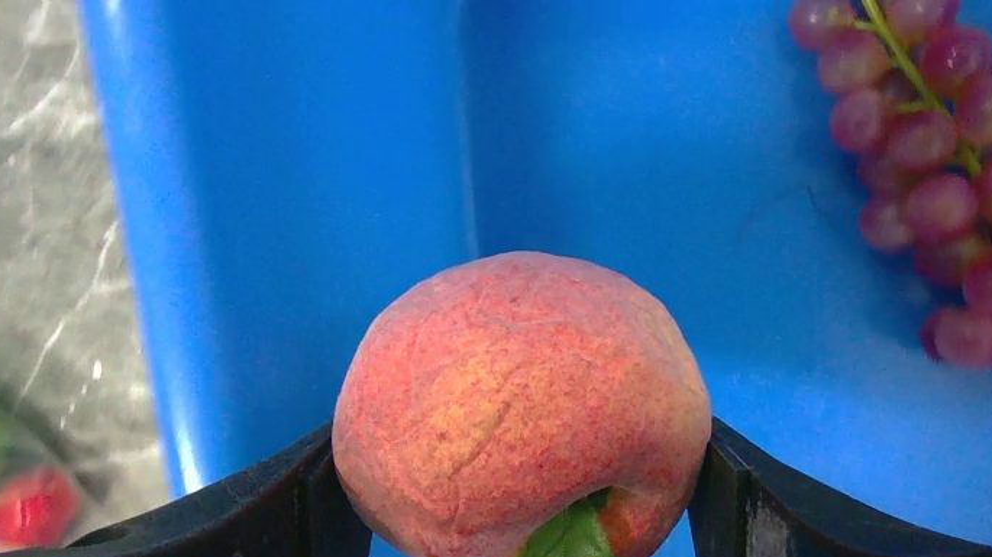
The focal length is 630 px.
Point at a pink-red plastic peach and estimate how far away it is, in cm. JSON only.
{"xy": [516, 368], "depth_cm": 9.4}
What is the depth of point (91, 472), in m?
0.27
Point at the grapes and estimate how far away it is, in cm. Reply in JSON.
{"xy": [979, 161], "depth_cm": 17.3}
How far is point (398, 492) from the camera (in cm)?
9.5
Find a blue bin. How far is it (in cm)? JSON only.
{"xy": [299, 219], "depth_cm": 13.2}
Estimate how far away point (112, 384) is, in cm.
25.9
